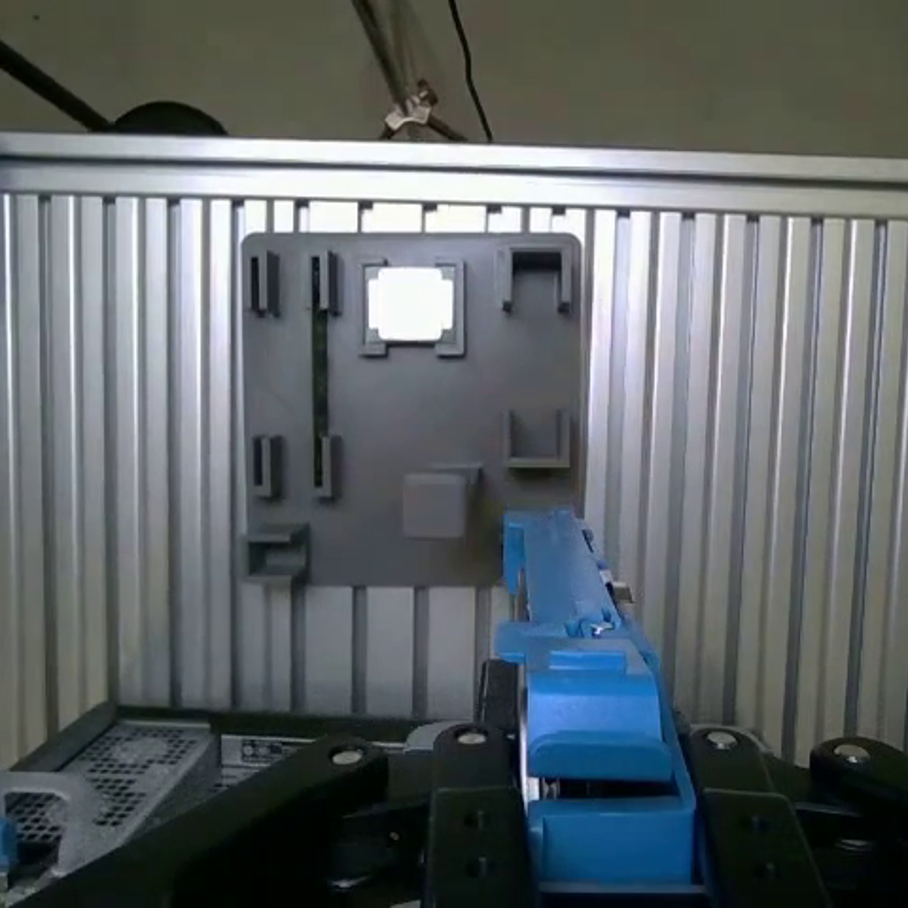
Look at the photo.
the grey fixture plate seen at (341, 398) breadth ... 209 millimeters
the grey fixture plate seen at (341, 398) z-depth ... 459 millimeters
